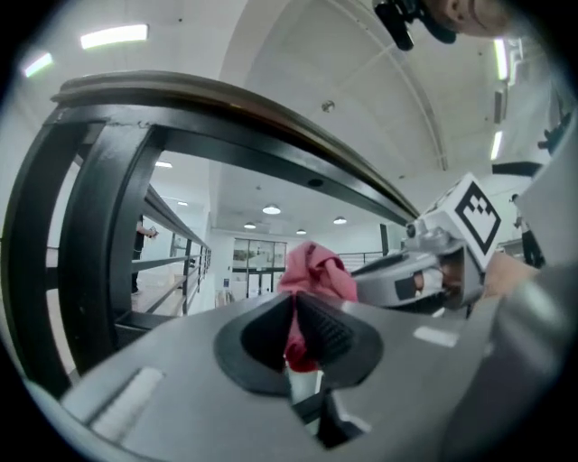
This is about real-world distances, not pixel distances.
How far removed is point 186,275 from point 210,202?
2.684 meters

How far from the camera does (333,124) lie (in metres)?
1.966

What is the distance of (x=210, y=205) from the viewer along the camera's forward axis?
3381 millimetres

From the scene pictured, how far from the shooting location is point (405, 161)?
256.5 cm

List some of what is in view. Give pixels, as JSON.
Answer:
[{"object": "cloth", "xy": [316, 271]}, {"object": "handrail", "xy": [226, 103]}]

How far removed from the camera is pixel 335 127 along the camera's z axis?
2018 millimetres

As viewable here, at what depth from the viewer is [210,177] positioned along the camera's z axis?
6.902ft

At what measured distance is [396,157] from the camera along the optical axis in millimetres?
2518

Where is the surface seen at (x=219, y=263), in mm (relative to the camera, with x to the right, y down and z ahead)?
(-3365, 1944, 6017)

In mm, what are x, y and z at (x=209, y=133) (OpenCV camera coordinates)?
(-78, -88, 108)

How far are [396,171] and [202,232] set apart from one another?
5.679 meters

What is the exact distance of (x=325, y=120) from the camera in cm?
189.1

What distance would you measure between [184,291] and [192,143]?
4.289 feet

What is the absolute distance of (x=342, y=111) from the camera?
1.715 metres
